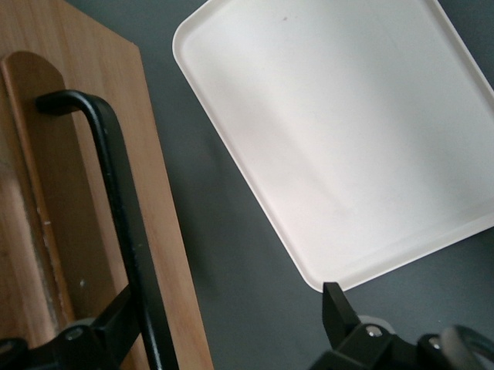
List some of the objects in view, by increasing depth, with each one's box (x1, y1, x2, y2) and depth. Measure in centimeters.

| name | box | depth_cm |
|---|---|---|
| wooden box with handle | [0, 0, 212, 369] | 12.6 |
| white rectangular tray | [174, 0, 494, 291] | 34.3 |

